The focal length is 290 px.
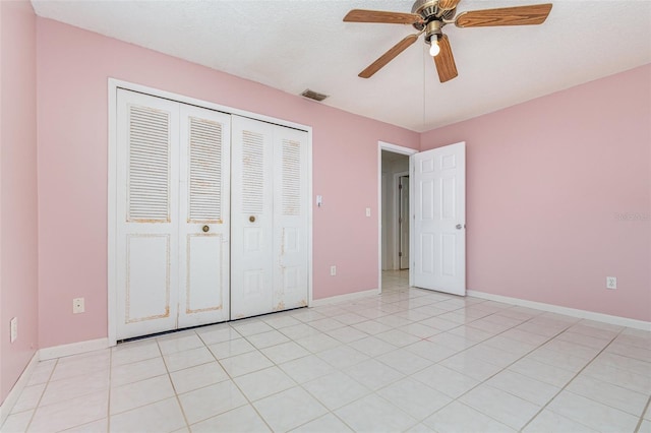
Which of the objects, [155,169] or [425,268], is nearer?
[155,169]

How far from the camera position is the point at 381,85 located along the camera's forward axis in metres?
3.16

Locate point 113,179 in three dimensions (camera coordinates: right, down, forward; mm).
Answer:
(-1707, -299, 2316)

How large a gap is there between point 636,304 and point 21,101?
5151 millimetres

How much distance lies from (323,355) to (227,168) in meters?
1.96

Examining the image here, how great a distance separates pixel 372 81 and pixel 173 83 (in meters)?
1.95

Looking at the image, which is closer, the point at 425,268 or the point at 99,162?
the point at 99,162

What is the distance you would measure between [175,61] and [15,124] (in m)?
1.37

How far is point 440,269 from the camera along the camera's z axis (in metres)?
4.23

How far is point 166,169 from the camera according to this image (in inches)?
101

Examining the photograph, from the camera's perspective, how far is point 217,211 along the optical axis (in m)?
2.84

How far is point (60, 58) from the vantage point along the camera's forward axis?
2156mm

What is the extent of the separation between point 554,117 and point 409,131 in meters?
1.87

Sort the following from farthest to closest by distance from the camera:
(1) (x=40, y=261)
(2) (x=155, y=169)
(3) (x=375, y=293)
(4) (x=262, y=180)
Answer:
(3) (x=375, y=293), (4) (x=262, y=180), (2) (x=155, y=169), (1) (x=40, y=261)

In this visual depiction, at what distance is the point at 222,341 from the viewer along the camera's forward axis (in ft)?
7.95

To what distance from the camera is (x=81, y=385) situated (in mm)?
1740

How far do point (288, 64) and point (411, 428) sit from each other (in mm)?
2910

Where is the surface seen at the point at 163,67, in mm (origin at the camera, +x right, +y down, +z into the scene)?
(-1451, -1333, 2574)

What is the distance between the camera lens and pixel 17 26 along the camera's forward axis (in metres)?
1.71

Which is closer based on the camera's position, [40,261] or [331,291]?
[40,261]

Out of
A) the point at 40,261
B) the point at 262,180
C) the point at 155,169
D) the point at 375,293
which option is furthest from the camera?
the point at 375,293

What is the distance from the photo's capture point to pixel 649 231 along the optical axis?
2684 millimetres

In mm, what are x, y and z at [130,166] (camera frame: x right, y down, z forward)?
(-1628, -421, 2406)
